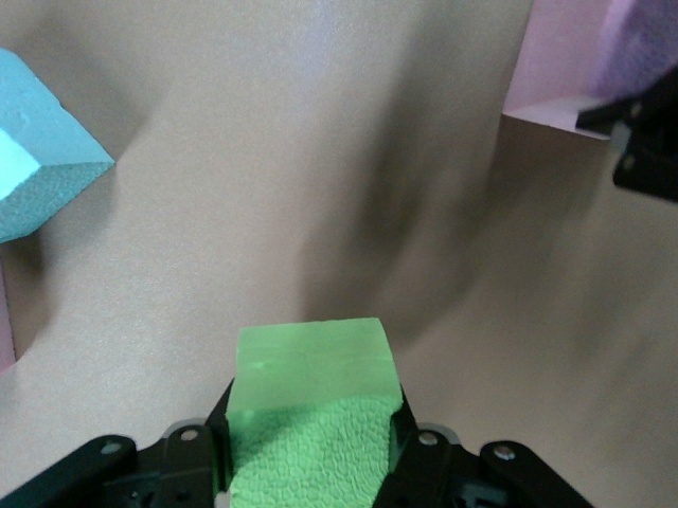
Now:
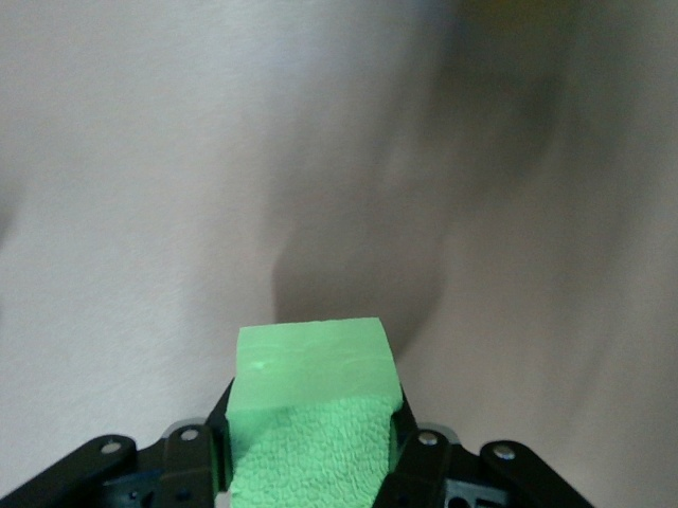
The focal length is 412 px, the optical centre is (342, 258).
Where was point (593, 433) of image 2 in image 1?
[622, 434]
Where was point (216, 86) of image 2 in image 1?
[362, 32]
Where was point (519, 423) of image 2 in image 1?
[557, 409]
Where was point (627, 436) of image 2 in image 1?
[653, 444]
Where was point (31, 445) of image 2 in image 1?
[115, 333]
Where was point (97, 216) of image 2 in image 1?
[226, 131]
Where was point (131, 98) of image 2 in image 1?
[284, 28]
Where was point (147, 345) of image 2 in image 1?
[241, 262]
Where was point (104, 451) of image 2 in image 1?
on the gripper
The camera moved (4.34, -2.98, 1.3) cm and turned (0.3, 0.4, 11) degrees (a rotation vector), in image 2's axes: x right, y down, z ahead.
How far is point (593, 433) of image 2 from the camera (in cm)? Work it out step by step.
Match in image 1: (622, 434)
Lens distortion: small
Corrected for the turn = (622, 434) rotated by (-0.3, -0.4, -11) degrees = (647, 379)
Disparity in x = 647 − 593 = 54 px
Pixels from centre = 647 − 342 = 305 px
Depth = (focal length × move right − pixels from centre × move ahead) / disparity = (412 × 4.34 − 305 × 1.3) / 54 = (1788.08 − 396.5) / 54 = 1391.58 / 54 = 25.8 cm
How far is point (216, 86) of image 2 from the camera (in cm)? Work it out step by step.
Match in image 1: (362, 32)
Lens distortion: small
Corrected for the turn = (362, 32) rotated by (-0.3, -0.4, -11) degrees = (316, 35)
Disparity in x = 316 − 216 = 100 px
Pixels from centre = 316 − 342 = -26 px
Depth = (focal length × move right − pixels from centre × move ahead) / disparity = (412 × 4.34 − (-26) × 1.3) / 100 = (1788.08 − (-33.8)) / 100 = 1821.88 / 100 = 18.2 cm
